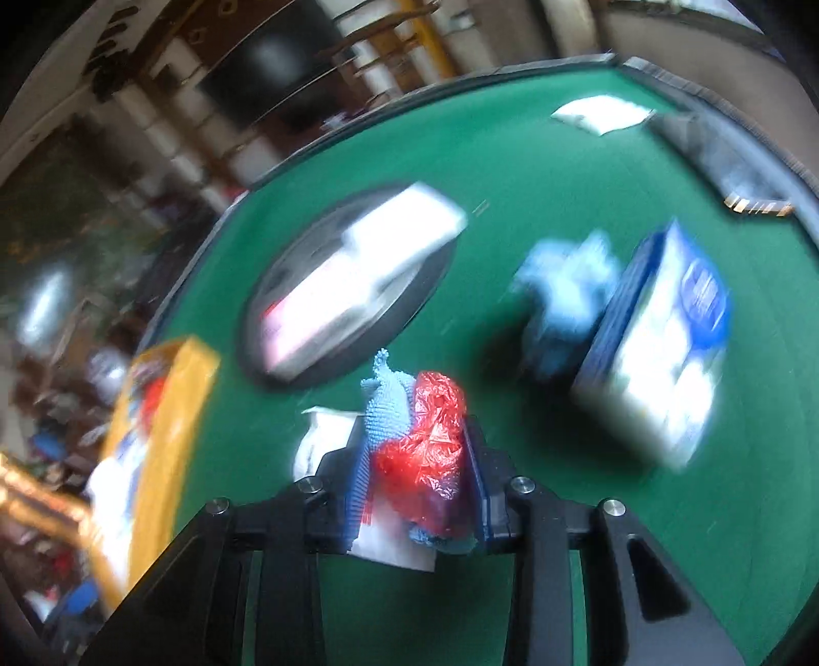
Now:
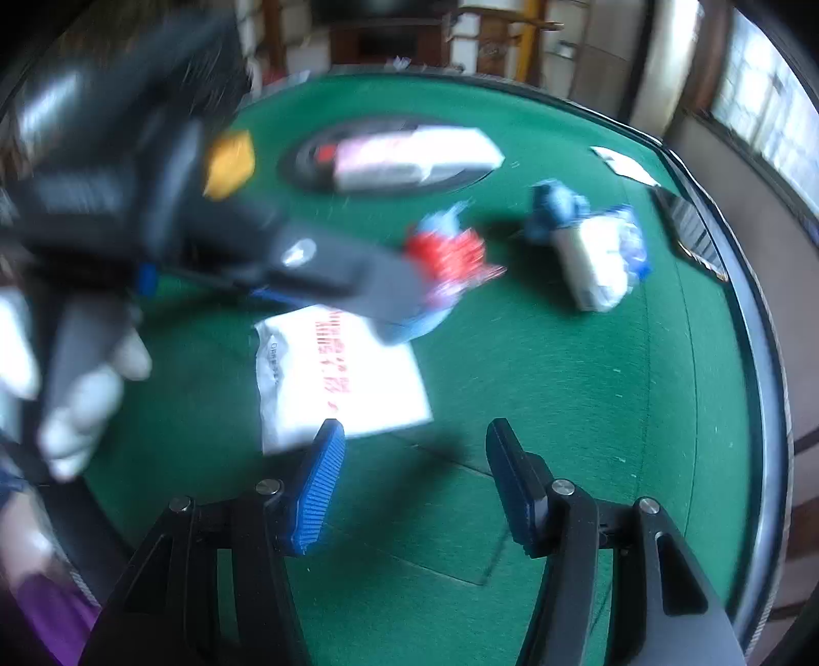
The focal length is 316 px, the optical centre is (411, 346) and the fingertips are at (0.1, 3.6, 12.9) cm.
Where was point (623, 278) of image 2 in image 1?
[709, 381]
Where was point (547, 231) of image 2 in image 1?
[568, 360]
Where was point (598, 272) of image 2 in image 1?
[669, 428]
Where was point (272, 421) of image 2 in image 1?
out of view
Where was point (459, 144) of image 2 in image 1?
[398, 229]
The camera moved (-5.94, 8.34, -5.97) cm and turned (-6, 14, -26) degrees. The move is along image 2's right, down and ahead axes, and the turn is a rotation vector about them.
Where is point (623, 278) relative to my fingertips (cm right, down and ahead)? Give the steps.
Match in image 1: (709, 381)
Lens distortion: too large to triangulate
Depth by eye ≈ 15.6 cm
Right of the camera ≈ 12.8 cm
Down from the camera ≈ -4.1 cm
Offset = (right, down, depth) - fingertips = (12.8, -4.1, 15.6) - (0.1, 3.6, 12.9) = (12.7, -7.7, 2.7) cm
Is that point where the fingertips would close? no
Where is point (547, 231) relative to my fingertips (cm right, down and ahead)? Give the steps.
Match in image 1: (568, 360)
Lens distortion: too large to triangulate
Depth by eye ≈ 18.0 cm
Right of the camera ≈ 8.8 cm
Down from the camera ≈ -7.4 cm
Offset = (right, down, depth) - fingertips = (8.8, -7.4, 18.0) - (0.1, 3.6, 12.9) = (8.7, -11.0, 5.1) cm
Is that point where the fingertips would close? no
